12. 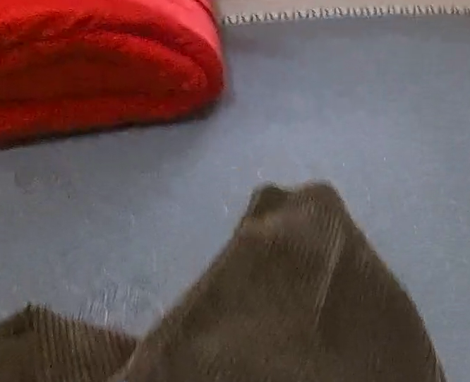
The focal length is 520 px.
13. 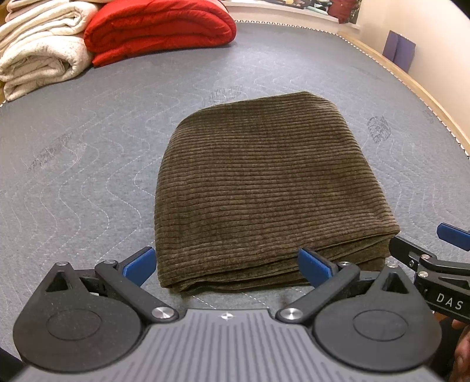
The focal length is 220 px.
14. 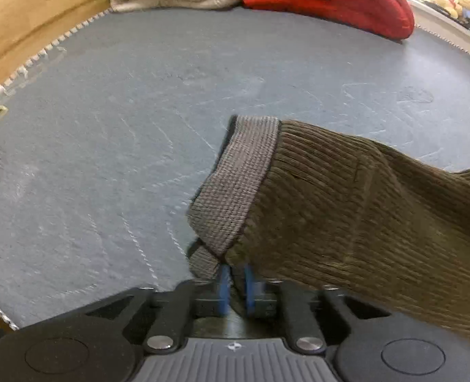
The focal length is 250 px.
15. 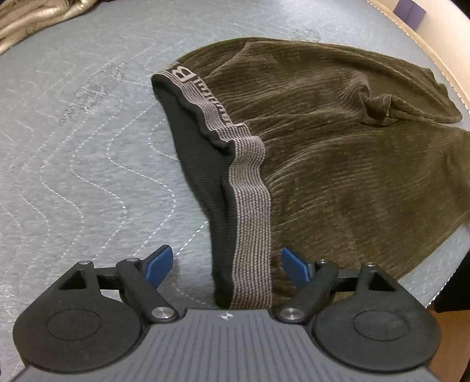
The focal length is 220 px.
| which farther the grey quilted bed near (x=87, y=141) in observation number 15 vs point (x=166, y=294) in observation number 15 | the grey quilted bed near (x=87, y=141) in observation number 15 |
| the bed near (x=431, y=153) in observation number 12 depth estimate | 62.1 cm |
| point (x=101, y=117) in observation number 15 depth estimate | 22.1 cm |
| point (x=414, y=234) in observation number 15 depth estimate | 21.2 cm |
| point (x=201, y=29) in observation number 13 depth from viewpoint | 56.5 cm |
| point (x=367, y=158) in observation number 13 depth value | 31.9 cm |
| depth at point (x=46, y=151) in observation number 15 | 19.7 cm |
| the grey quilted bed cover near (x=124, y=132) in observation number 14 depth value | 29.4 cm |
